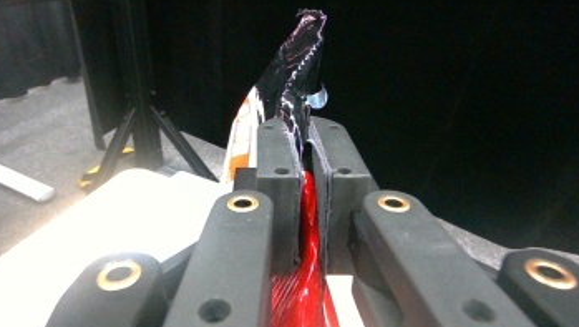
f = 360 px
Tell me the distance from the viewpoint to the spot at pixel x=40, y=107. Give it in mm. 1953 mm
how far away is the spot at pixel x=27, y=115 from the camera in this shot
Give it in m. 1.856 m
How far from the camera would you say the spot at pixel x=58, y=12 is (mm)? 2027 mm
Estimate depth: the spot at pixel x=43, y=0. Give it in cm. 90.0 cm
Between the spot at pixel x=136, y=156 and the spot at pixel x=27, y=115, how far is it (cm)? 88.5 cm
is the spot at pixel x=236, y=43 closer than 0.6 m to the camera no
